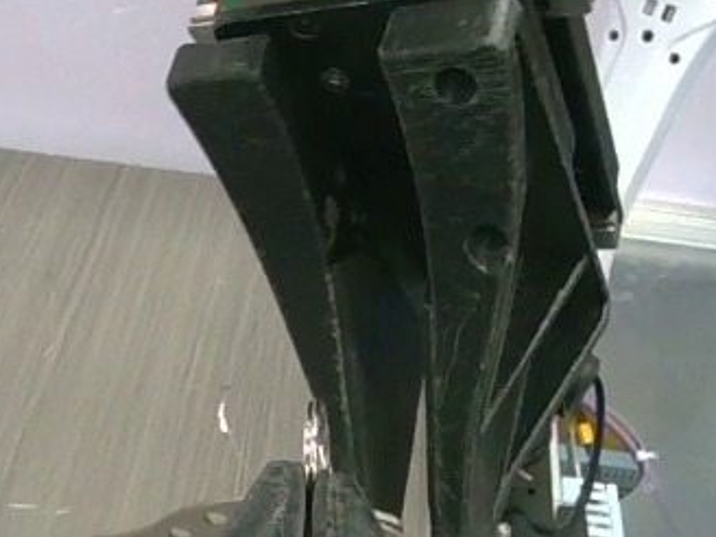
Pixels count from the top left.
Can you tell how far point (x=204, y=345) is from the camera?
Approx. 71.8 cm
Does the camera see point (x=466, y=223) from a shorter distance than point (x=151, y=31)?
Yes
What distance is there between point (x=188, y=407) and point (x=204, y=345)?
Approx. 6.2 cm
